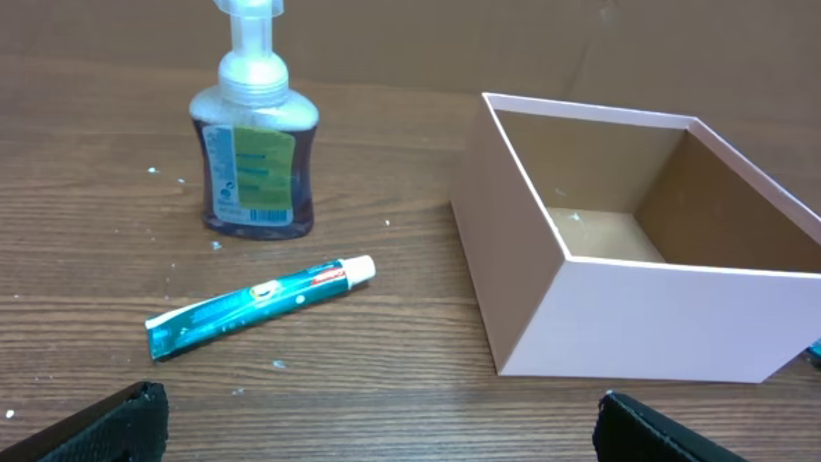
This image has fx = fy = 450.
Determine whether the teal toothpaste tube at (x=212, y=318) is within 14 centimeters of the end-effector fingertips.
no
